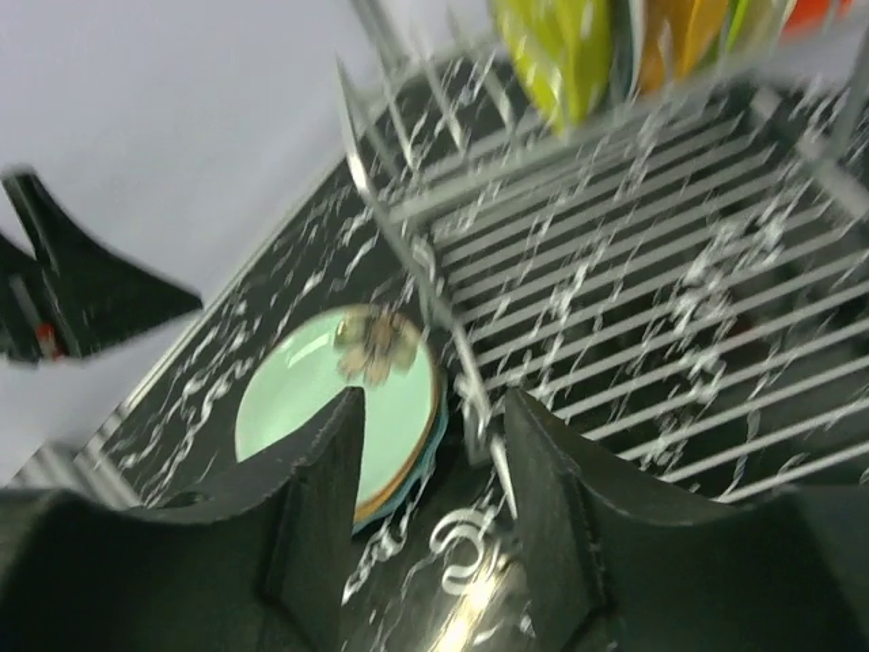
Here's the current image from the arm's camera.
[request] camera fixed. does the pale green plate at <296, 379> move left or right to get centred horizontally?
[reply] right
[request] Along the horizontal axis, does the gripper sit right of the flower?
[reply] Yes
[request] If the gripper moves 40 cm straight forward, do its fingertips undershoot the position level with the pale green plate at <296, 379>?
[reply] No
